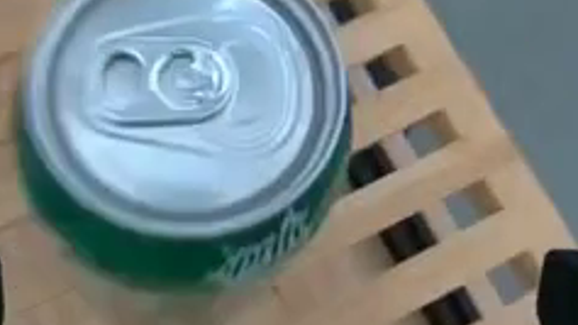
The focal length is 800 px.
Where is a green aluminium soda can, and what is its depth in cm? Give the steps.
Pixel: (181, 98)
Endpoints: (60, 7), (299, 247)
Size in the image = sqrt((299 - 60)**2 + (247 - 7)**2) = 339 px
Actual size ~ 6.0 cm
Distance from the camera = focal length * actual size / size in the image = 800 * 6.0 / 339 = 14.2 cm
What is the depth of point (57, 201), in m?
0.14
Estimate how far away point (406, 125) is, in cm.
27.1
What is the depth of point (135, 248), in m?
0.14
